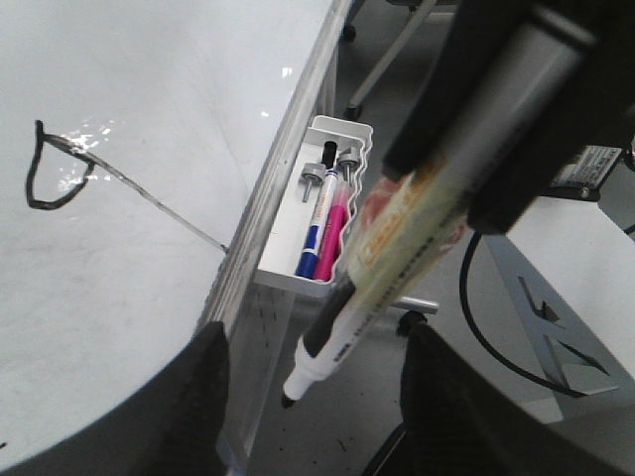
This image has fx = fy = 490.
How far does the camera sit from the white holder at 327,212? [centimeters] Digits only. 51.1
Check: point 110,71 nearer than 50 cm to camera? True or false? True
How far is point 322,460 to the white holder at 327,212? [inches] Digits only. 28.6
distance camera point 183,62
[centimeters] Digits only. 29.4
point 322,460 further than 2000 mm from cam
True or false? False
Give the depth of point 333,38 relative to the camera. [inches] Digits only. 16.7
